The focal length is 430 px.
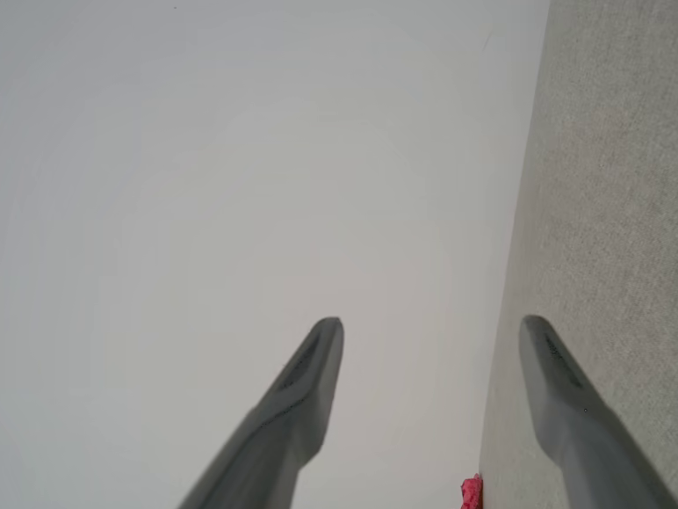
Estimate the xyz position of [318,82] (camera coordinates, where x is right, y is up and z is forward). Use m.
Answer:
(-0.022, 0.213, 0.571)

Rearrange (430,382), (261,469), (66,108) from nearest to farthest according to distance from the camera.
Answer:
(261,469), (66,108), (430,382)

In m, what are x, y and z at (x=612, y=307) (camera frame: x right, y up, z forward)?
(0.139, -0.026, 0.199)

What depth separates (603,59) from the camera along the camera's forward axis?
0.215m

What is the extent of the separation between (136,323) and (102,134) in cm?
30.7

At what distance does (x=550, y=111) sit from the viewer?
29.9 cm

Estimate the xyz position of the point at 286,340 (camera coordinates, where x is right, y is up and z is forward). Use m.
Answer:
(-0.087, -0.150, 0.773)

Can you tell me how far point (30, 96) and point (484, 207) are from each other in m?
0.606

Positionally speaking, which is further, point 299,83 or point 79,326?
point 79,326

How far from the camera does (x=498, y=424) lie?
46.2 cm

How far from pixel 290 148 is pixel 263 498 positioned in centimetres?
57.9

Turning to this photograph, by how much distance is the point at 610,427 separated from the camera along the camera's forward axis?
6.6 centimetres

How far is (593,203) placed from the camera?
221mm

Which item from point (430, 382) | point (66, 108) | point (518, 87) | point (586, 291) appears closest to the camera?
point (586, 291)

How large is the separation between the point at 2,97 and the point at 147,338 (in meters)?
0.392

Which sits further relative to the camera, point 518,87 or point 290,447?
point 518,87

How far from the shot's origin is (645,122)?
0.573 feet

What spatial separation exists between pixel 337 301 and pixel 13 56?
0.512 meters

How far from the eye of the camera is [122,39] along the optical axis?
0.582 meters

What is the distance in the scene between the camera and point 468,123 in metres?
0.566

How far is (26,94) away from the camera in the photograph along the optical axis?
0.626 meters

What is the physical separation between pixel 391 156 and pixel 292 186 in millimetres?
145

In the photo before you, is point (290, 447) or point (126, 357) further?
point (126, 357)
